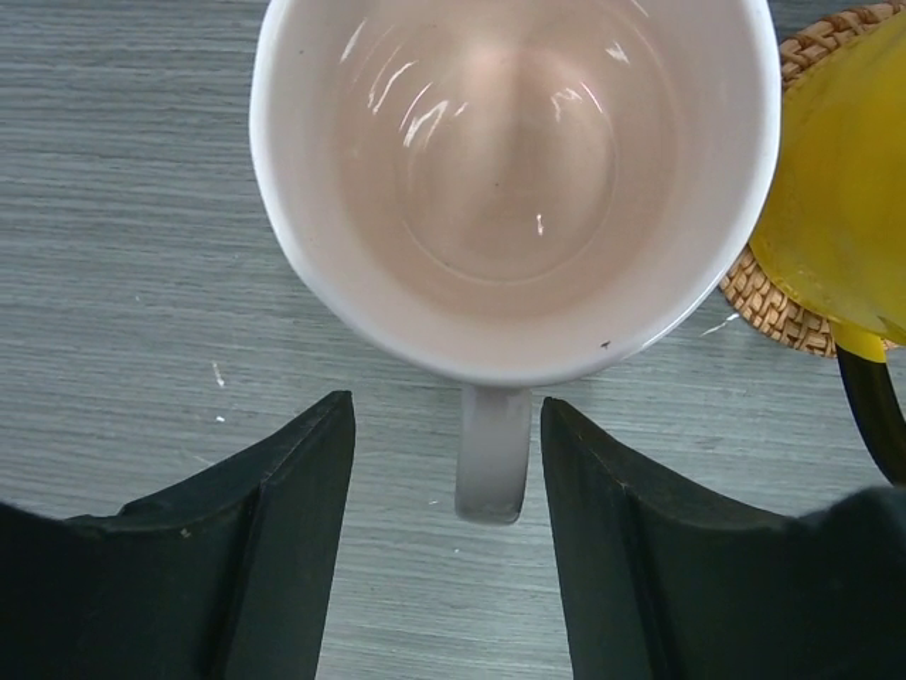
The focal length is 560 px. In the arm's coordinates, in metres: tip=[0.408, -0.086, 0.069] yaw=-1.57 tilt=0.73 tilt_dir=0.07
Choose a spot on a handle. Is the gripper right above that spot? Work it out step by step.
Handle: pixel (496, 454)
Going straight down, the gripper lands at: (455, 368)
Gap right in the image ≈ 0.013 m
Gap up in the image ≈ 0.000 m
Image right, in the arm's axes = (cos(yaw), sin(yaw)) = (cos(-1.57), sin(-1.57)) = (0.001, -1.000)
Image up, in the arm's axes = (-sin(yaw), cos(yaw)) = (1.000, 0.001)
Move = gap right * image right + gap up * image up = 0.013 * (0.001, -1.000) + 0.000 * (1.000, 0.001) = (0.000, -0.013) m
Goal = tip + move = (0.408, -0.086) + (0.000, -0.013) = (0.408, -0.099) m
Distance to move = sqrt(0.000^2 + (-0.013)^2) = 0.013 m
Lined up (within 0.02 m)? 0.013 < 0.02, so yes
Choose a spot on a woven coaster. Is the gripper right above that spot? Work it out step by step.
Woven coaster: pixel (772, 303)
Going straight down, the gripper lands at: (455, 368)
Gap right in the image ≈ 0.104 m
Gap up in the image ≈ 0.026 m
Image right, in the arm's axes = (cos(yaw), sin(yaw)) = (cos(-1.57), sin(-1.57)) = (0.001, -1.000)
Image up, in the arm's axes = (-sin(yaw), cos(yaw)) = (1.000, 0.001)
Move = gap right * image right + gap up * image up = 0.104 * (0.001, -1.000) + 0.026 * (1.000, 0.001) = (0.026, -0.104) m
Goal = tip + move = (0.408, -0.086) + (0.026, -0.104) = (0.434, -0.190) m
Distance to move = sqrt(0.026^2 + (-0.104)^2) = 0.107 m
Lined up (within 0.02 m)? 0.107 >= 0.02, so no
